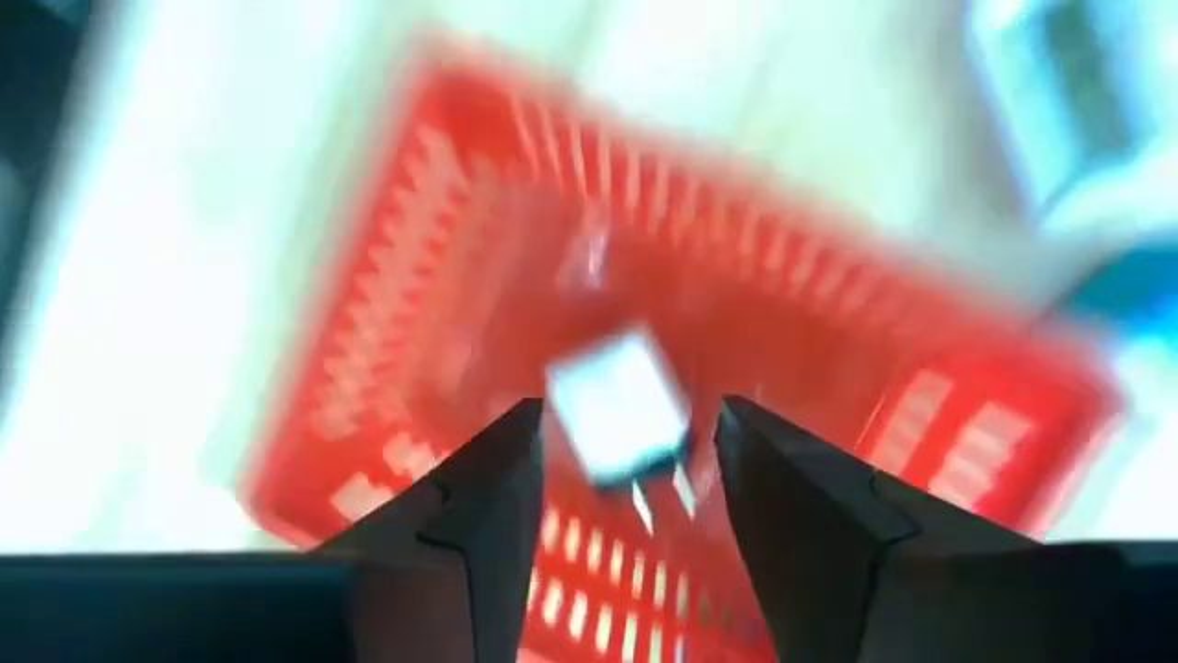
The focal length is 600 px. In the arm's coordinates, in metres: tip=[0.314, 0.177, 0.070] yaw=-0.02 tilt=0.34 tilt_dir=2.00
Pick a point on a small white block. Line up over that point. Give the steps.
Small white block: at (615, 409)
Going straight down, the gripper lands at: (655, 384)
Offset right in the image ~ -0.011 m
Offset up in the image ~ -0.007 m
Image right, in the arm's axes = (cos(yaw), sin(yaw)) = (cos(-0.02), sin(-0.02)) = (1.000, -0.020)
Image up, in the arm's axes = (-sin(yaw), cos(yaw)) = (0.020, 1.000)
Move = offset right * image right + offset up * image up = -0.011 * (1.000, -0.020) + (-0.007) * (0.020, 1.000) = (-0.011, -0.007) m
Goal = tip + move = (0.314, 0.177) + (-0.011, -0.007) = (0.303, 0.170) m
Distance to move = sqrt((-0.011)**2 + (-0.007)**2) = 0.013 m
Lined up to begin with (within 0.02 m)? 0.013 < 0.02, so yes
